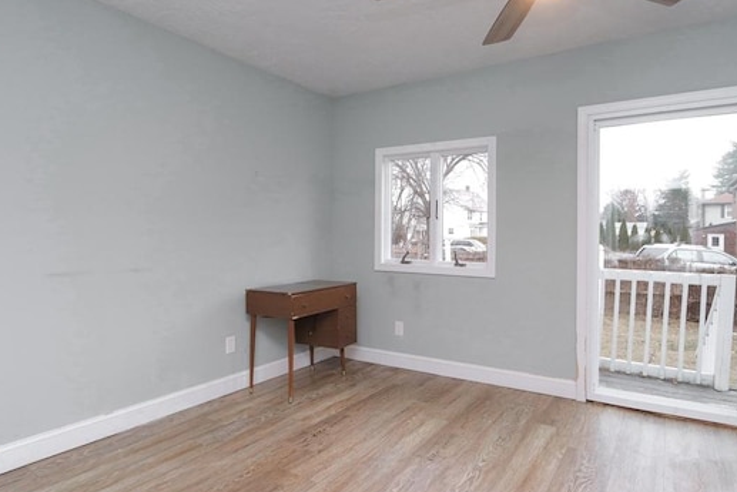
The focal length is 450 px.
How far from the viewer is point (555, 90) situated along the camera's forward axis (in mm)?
3307

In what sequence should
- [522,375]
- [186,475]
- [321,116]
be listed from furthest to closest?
[321,116] > [522,375] > [186,475]

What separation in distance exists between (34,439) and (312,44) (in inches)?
113

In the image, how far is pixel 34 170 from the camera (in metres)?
2.36

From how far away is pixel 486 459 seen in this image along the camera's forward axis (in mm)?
2468

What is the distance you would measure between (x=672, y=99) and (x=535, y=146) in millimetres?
892

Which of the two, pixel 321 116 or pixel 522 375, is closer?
pixel 522 375

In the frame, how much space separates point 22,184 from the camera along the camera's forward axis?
2315 mm

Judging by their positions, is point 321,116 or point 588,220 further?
point 321,116

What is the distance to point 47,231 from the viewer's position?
7.94ft

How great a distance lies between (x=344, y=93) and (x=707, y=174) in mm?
2943

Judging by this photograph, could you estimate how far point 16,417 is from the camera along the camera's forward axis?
2.35 m

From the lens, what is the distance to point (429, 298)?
3.93m

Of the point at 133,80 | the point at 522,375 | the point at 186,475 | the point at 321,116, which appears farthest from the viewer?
the point at 321,116

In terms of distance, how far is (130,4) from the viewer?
8.51 ft

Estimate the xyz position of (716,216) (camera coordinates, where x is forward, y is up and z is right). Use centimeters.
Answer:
(292, 20, 225)

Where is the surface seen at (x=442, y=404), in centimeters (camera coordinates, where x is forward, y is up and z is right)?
(323, -110, 52)

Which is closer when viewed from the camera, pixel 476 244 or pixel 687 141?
pixel 687 141

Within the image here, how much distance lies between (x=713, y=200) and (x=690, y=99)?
67 centimetres

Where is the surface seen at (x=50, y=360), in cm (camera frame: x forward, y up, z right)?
(246, -60, -170)

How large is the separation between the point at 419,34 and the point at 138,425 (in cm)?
307

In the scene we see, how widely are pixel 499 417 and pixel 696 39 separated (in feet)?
8.93

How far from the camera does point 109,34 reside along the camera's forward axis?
2.64 metres
